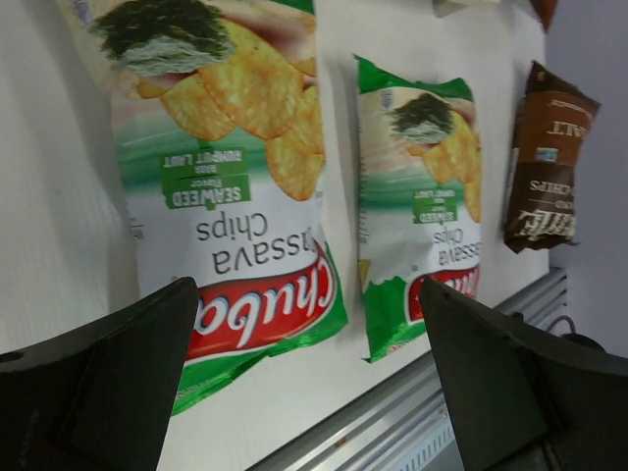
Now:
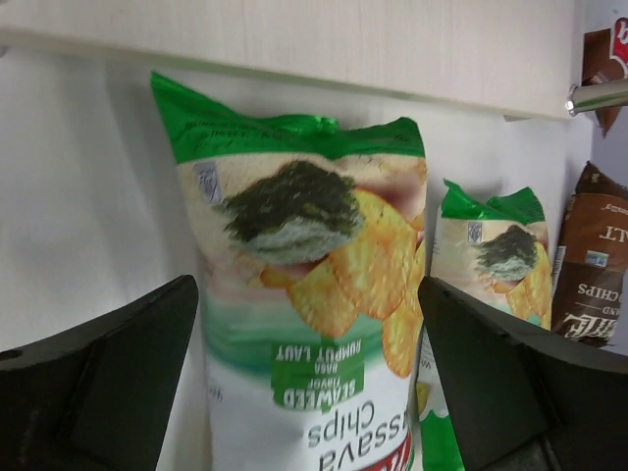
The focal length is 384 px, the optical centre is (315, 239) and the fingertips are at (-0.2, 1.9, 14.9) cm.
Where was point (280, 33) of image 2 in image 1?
out of view
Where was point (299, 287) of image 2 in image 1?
[171, 95]
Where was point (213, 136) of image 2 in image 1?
out of view
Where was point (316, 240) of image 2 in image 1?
[184, 56]
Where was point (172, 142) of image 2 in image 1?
out of view
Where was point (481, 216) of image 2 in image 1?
[389, 83]
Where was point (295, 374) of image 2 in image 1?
[180, 178]
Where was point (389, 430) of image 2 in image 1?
[287, 246]
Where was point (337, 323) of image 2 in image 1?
[210, 129]
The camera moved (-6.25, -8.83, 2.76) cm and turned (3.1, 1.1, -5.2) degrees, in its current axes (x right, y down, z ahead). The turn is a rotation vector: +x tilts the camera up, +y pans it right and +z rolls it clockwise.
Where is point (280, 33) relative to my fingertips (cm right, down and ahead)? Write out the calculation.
In image 1: out of view, so can't triangulate
Estimated depth ~ 16.6 cm
Right of the camera = (x - centre x) * depth / focal length = (280 - 315) * 16.6 / 384 = -1.5 cm
Down from the camera = (y - centre y) * depth / focal length = (33 - 239) * 16.6 / 384 = -8.9 cm
From the fingertips = (right, down, depth) - fingertips = (-1.5, -8.9, 16.6) - (-0.2, 1.9, 14.9) = (-1.3, -10.8, 1.7) cm
Is that point where the fingertips would close? no
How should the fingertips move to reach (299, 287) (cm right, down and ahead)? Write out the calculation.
In image 1: (171, 95)
Lens distortion: small
Corrected for the turn = (171, 95) rotated by (-3.1, -1.1, 5.2) degrees = (178, 105)
Parallax in y = 105 - 287 = -182 px
Pixels from centre = 105 - 239 = -134 px
Depth = (focal length * move down - pixels from centre * move ahead) / parallax = (384 * (-8.83) - (-134) * 2.76) / (-182) = (-3390.72 - (-369.84)) / (-182) = -3020.88 / (-182) = 16.6 cm
Right of the camera = (x - centre x) * depth / focal length = (299 - 315) * 16.6 / 384 = -0.7 cm
Down from the camera = (y - centre y) * depth / focal length = (287 - 239) * 16.6 / 384 = 2.1 cm
From the fingertips = (right, down, depth) - fingertips = (-0.7, 2.1, 16.6) - (-0.2, 1.9, 14.9) = (-0.5, 0.2, 1.7) cm
Is that point where the fingertips would close? maybe
